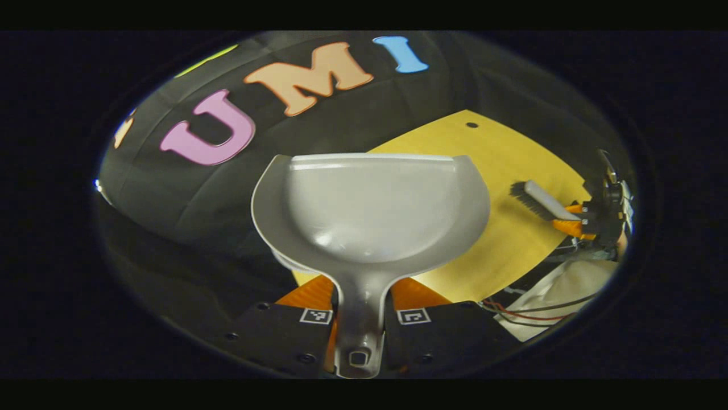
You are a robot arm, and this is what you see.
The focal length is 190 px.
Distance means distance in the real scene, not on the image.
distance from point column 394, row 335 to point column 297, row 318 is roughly 4 cm
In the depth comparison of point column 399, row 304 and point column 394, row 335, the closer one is point column 394, row 335.
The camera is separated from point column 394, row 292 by 10 cm.
